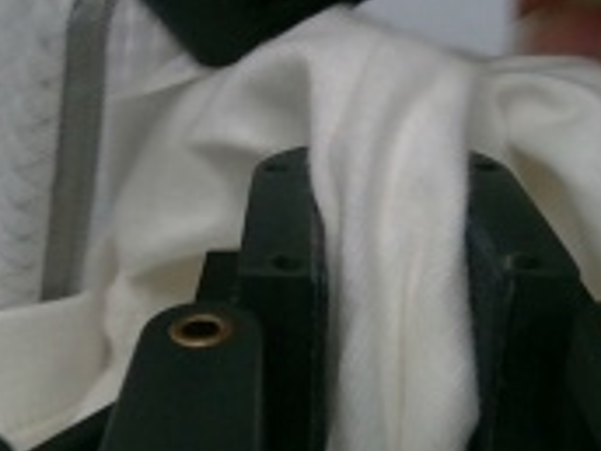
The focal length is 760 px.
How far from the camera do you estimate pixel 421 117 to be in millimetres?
96

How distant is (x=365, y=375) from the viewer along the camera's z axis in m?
0.082

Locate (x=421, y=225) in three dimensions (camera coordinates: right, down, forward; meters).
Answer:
(0.014, 0.000, 0.089)

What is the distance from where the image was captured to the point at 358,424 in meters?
0.080

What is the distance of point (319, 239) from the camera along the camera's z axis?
0.090m

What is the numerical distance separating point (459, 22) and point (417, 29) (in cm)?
1.4

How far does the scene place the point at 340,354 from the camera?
84 mm

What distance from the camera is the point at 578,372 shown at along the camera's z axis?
70 millimetres

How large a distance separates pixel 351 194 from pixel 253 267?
0.059 ft

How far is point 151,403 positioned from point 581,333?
0.040 m

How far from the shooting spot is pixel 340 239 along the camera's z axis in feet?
0.296

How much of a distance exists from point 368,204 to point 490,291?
0.019m

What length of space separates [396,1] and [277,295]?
0.204 meters

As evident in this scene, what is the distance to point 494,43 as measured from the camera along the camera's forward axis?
0.801 ft

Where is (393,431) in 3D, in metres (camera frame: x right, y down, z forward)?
(0.009, 0.021, 0.080)

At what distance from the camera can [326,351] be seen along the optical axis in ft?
0.279

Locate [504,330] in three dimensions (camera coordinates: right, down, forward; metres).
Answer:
(0.020, 0.010, 0.077)
